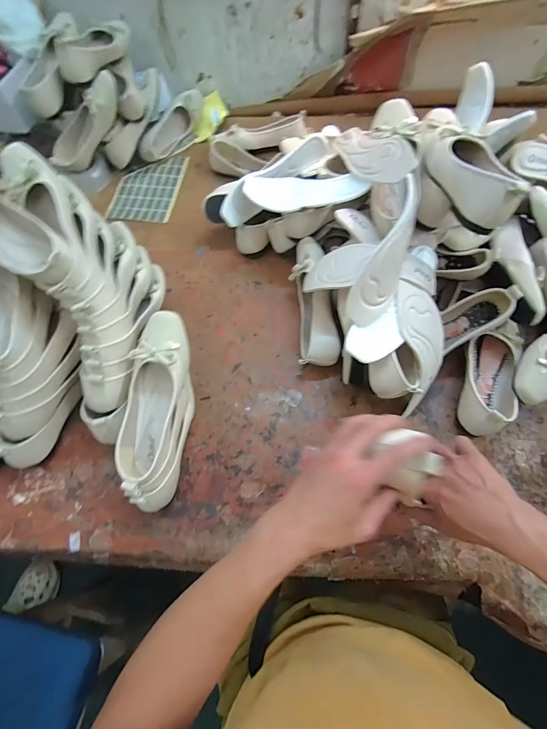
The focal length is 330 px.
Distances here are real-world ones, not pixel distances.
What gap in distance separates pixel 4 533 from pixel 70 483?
0.113m

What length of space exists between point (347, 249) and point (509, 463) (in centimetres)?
42.7

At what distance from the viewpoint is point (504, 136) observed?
55.3cm

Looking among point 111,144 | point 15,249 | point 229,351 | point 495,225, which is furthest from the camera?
point 111,144

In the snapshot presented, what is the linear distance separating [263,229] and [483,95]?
454 millimetres

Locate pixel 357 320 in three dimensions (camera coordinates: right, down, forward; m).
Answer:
(0.127, -0.066, 0.494)

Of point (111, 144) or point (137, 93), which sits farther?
point (111, 144)

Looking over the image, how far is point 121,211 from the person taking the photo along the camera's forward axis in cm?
84.4

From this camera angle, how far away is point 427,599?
1.828ft

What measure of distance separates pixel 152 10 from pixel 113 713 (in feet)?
4.331

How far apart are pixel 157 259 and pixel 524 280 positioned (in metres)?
0.720

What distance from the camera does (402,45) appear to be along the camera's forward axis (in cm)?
88.8

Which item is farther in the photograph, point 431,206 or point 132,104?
point 132,104

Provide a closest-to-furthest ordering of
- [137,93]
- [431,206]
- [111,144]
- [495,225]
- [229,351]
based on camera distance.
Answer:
[495,225] < [431,206] < [229,351] < [137,93] < [111,144]

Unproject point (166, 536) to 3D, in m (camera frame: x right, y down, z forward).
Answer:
(-0.167, 0.267, 0.512)

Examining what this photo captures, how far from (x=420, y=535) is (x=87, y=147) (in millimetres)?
1112

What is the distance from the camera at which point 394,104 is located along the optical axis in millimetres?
585

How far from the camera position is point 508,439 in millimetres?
539

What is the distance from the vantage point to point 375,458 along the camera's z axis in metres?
0.318

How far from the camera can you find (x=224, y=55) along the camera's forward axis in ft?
3.005

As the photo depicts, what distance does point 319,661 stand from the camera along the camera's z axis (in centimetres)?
36.9

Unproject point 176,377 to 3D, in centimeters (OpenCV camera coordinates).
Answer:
(-14.1, 1.9, 47.7)
